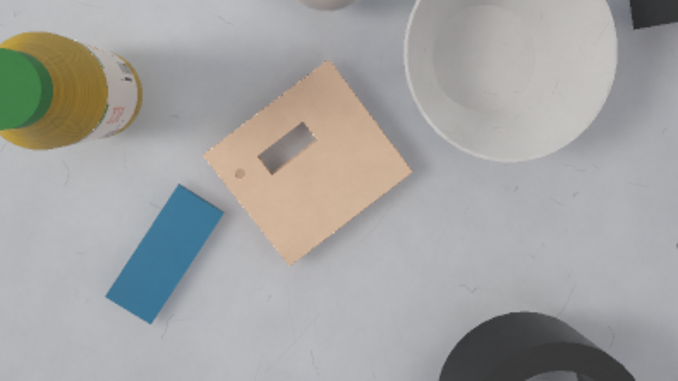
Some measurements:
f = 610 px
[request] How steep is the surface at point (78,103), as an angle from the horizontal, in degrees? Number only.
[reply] 64
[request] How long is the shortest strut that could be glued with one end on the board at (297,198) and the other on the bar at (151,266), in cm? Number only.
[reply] 1.2
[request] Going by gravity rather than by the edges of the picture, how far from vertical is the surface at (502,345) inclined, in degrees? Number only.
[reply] 0
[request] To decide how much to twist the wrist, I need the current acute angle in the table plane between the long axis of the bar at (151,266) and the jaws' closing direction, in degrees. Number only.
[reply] 58
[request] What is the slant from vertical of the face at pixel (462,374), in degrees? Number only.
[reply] 0
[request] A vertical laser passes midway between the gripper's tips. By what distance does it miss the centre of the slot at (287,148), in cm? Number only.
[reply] 1.0
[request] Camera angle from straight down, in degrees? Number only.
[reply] 11
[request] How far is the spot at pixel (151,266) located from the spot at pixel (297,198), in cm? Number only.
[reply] 9.3
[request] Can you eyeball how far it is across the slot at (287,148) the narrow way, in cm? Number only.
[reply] 1.4
